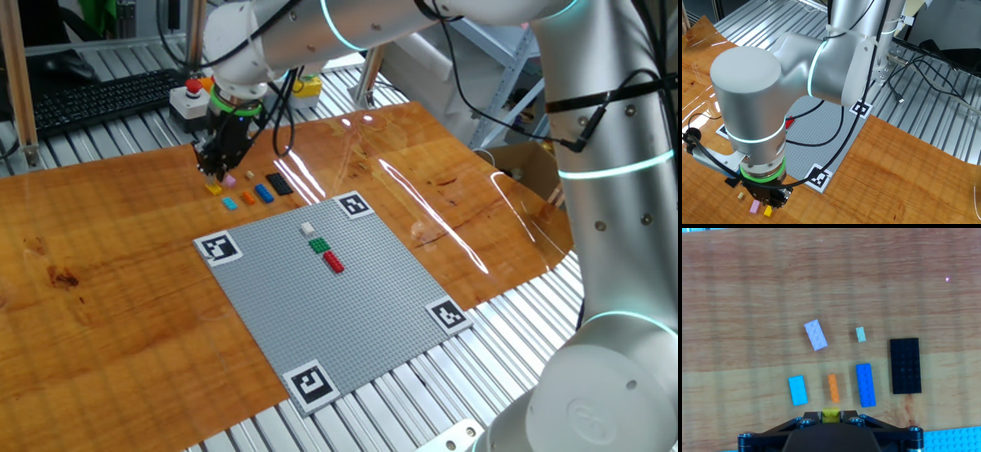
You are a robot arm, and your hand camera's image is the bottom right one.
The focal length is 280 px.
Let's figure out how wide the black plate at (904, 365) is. Roughly 3.2 cm.
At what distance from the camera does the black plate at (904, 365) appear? That's 32.2 cm.
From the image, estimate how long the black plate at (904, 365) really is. I make the black plate at (904, 365) about 6.3 cm.
